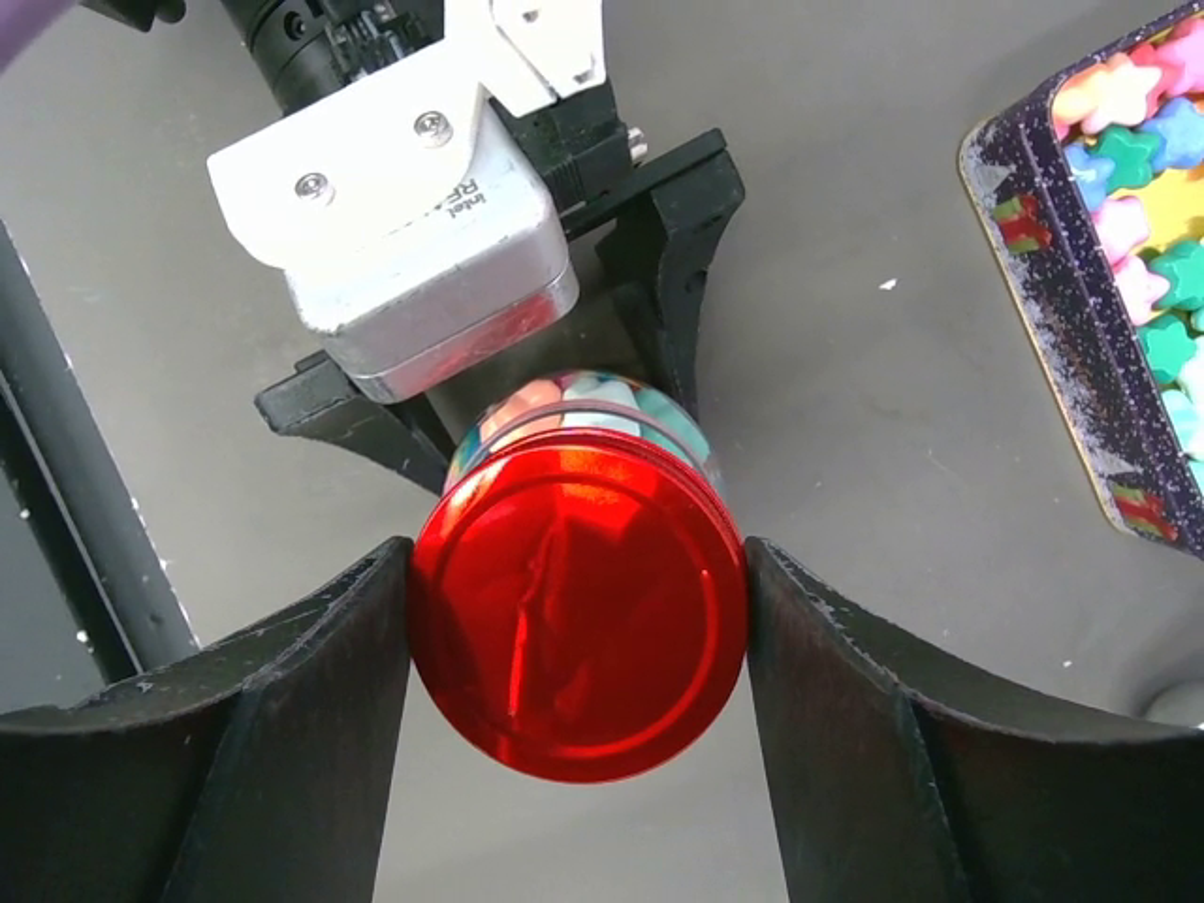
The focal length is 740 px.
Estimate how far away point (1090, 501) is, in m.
0.28
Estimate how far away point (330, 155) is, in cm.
11.1
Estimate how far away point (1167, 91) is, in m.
0.24
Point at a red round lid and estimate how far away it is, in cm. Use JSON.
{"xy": [578, 593], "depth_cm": 12.9}
